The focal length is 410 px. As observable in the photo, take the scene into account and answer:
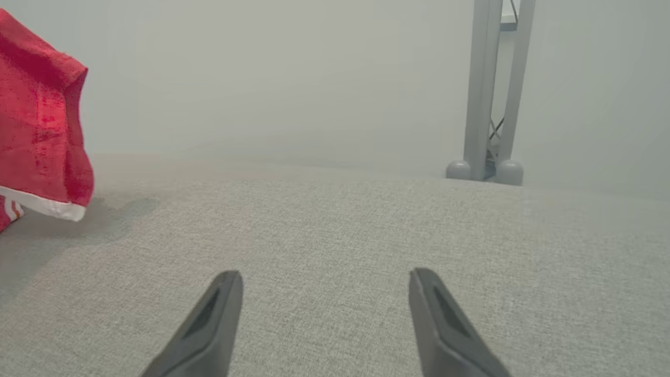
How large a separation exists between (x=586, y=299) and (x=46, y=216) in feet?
1.463

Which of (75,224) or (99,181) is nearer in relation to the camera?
(75,224)

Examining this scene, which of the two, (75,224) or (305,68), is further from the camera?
(305,68)

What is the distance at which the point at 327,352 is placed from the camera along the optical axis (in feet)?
0.692

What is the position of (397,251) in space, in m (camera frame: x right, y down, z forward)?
(0.042, 0.043, 0.281)

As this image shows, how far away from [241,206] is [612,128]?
0.534m

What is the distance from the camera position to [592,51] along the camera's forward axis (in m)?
0.553

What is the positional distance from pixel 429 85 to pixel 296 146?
0.876ft

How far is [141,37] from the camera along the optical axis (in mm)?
774

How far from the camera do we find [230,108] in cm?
79.0

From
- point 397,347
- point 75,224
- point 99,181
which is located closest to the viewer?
point 397,347

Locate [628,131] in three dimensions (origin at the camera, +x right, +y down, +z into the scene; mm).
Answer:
(408, -78, 585)

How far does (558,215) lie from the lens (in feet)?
1.041

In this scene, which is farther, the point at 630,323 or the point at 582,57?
the point at 582,57

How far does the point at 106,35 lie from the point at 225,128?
0.294m

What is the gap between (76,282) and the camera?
28.2 cm

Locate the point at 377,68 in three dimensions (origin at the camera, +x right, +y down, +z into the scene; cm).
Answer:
(6.6, -18.6, 65.6)

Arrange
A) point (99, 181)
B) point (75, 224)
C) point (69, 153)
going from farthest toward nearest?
point (99, 181) → point (75, 224) → point (69, 153)

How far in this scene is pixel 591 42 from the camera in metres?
0.548

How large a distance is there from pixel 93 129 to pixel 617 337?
105.2 cm

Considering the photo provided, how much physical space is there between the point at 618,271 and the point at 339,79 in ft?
1.701

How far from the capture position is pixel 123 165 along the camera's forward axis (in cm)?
48.7

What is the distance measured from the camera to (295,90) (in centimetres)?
72.4
